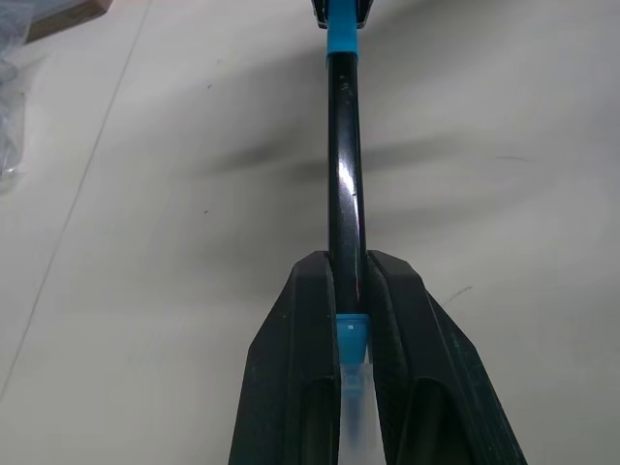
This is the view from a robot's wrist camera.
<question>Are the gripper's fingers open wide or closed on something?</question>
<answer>The gripper's fingers are closed on a thin black rod with blue parts.</answer>
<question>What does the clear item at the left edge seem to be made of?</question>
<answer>Thin clear plastic</answer>
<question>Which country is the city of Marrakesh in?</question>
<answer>Marrakesh is in Morocco.</answer>
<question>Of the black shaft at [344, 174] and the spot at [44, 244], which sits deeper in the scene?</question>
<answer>spot at [44, 244]</answer>
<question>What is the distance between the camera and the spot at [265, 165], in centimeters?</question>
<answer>21.6</answer>
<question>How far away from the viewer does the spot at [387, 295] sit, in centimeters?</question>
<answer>7.4</answer>
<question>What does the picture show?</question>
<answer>Two dark gripper fingers hold a slim black rod with blue sections above a pale, lightly marked surface, with a clear plastic item and part of a brownish object at the upper left.</answer>
